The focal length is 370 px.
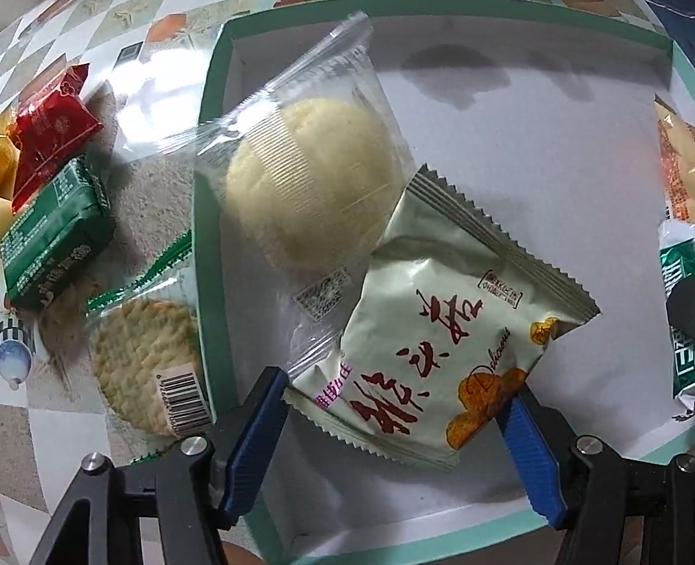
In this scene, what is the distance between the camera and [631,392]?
0.121 m

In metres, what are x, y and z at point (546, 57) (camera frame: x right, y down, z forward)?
(0.110, -0.130, 0.158)

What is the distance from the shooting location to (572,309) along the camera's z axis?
0.090m

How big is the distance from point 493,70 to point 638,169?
0.095 meters

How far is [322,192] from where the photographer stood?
99 millimetres

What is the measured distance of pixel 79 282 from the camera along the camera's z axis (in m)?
0.146

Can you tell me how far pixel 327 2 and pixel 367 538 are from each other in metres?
0.227

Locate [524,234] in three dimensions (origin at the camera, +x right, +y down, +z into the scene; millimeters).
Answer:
(73, -20, 138)

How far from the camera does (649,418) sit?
0.386 ft

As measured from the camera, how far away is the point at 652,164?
143mm

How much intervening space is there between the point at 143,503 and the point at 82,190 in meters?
0.133

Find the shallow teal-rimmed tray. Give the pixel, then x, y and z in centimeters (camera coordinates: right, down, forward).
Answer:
(510, 131), at (7.4, -7.1, 14.8)

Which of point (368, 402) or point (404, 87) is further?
point (404, 87)

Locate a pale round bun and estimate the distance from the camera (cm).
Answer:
[301, 167], 10.1 cm

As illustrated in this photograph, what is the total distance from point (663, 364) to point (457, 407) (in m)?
0.120

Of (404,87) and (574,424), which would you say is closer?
(574,424)

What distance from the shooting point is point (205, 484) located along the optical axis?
70 mm

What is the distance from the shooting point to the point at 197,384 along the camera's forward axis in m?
0.113

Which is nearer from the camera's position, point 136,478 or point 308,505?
point 136,478
